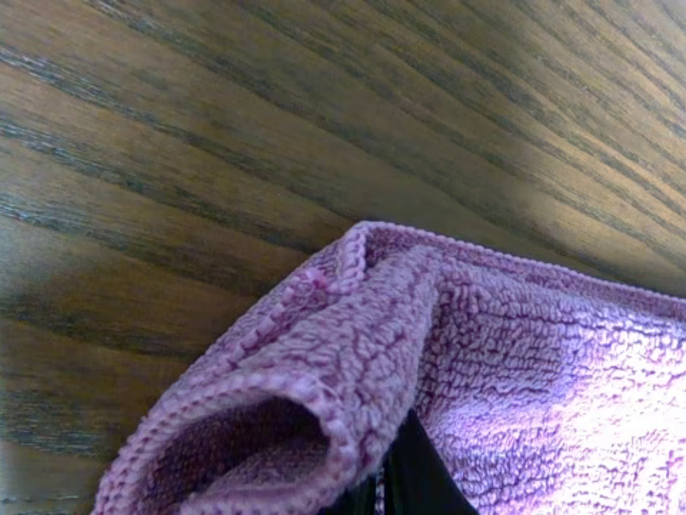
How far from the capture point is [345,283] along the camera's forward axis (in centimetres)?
7.9

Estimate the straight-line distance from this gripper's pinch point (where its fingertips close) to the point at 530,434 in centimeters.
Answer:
4.2

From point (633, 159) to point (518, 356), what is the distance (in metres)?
0.068

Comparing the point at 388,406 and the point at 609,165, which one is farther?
the point at 609,165

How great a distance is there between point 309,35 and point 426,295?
5.0 cm

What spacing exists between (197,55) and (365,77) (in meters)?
0.029

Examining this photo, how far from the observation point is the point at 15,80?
6.7 centimetres

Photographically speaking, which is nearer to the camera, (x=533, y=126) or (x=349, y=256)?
(x=349, y=256)

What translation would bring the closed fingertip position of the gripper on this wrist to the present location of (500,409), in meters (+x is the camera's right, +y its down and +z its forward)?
(0.029, 0.000, 0.005)

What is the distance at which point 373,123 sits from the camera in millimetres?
89

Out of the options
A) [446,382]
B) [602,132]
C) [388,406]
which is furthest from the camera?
[602,132]

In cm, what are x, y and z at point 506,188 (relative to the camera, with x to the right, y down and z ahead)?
(3.8, -1.6, 10.4)

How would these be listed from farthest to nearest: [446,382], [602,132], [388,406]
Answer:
[602,132]
[446,382]
[388,406]

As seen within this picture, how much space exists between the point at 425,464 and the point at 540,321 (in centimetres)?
4.5

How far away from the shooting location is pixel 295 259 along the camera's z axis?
87 mm

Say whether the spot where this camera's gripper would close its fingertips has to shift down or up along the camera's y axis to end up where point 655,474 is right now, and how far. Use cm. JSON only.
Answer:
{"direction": "down", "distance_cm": 3.2}

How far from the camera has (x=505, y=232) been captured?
0.107 metres

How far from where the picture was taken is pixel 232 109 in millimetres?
78

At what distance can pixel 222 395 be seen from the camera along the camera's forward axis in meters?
0.062

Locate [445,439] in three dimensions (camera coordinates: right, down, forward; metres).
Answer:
(0.022, 0.039, 0.098)

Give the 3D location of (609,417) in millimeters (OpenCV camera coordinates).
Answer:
(69, 41, 114)

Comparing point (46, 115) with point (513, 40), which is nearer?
point (46, 115)

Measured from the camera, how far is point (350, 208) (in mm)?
90

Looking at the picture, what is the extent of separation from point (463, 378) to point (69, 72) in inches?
3.34

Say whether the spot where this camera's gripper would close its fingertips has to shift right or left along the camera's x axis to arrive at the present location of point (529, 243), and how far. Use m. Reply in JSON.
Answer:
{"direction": "right", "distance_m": 0.040}

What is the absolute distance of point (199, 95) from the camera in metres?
0.076
